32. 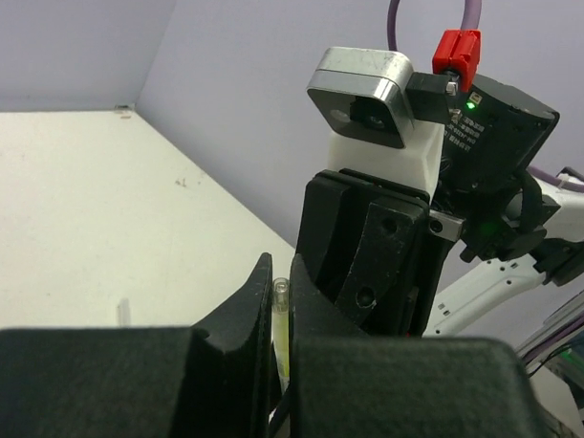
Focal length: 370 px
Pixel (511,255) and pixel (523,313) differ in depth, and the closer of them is pixel (511,255).
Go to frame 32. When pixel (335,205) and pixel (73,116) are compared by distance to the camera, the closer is pixel (335,205).
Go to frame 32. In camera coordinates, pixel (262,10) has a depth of 77 cm.
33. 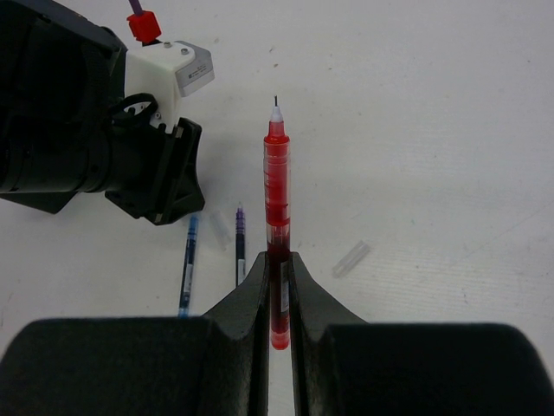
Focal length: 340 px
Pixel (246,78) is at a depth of 44 cm.
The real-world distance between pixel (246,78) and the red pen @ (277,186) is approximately 36 cm.
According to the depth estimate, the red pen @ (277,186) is 12 cm from the camera.
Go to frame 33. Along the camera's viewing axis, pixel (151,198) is 30 cm out.
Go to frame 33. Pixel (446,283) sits 30 cm from the camera.
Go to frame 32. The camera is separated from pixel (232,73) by 83 cm.
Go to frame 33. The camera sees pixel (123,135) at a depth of 27 cm.
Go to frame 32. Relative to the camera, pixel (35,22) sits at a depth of 63 cm.
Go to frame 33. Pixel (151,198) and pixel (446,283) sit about 27 cm from each other.
